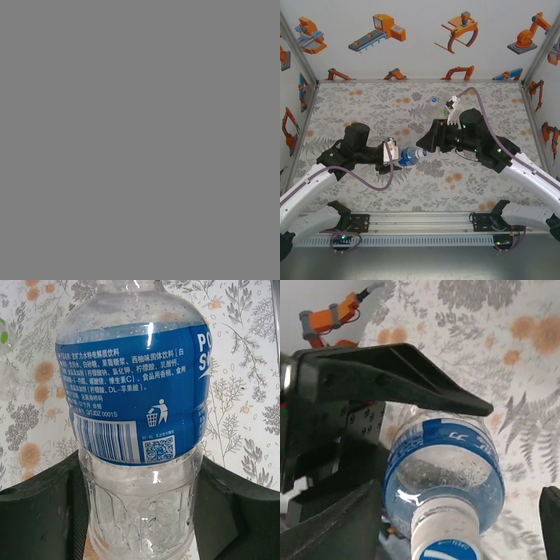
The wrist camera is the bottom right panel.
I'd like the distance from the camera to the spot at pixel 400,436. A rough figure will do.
About 22 centimetres.
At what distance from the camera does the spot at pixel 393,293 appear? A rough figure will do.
About 69 centimetres.
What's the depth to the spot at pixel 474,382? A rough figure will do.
About 52 centimetres.
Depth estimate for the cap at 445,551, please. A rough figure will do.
About 15 centimetres.
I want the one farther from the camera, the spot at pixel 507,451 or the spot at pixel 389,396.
The spot at pixel 507,451.
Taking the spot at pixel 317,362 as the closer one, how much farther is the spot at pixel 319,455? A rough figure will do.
About 6 centimetres.
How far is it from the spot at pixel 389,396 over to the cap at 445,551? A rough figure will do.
About 11 centimetres.
